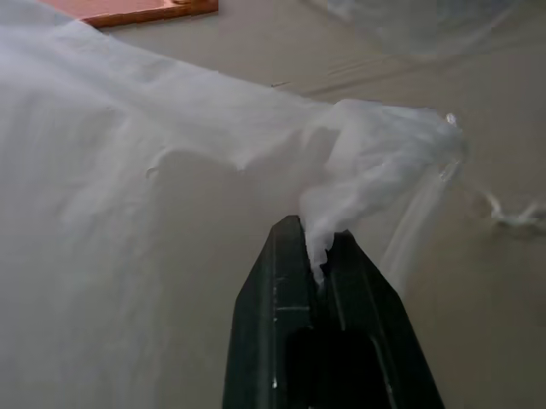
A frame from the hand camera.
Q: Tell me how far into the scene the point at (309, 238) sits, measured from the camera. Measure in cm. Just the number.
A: 7.2
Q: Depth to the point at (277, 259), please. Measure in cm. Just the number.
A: 6.8
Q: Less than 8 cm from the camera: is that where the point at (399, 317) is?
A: yes
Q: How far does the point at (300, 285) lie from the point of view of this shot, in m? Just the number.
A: 0.063
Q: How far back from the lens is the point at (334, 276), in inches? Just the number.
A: 2.6
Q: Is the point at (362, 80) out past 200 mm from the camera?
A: yes
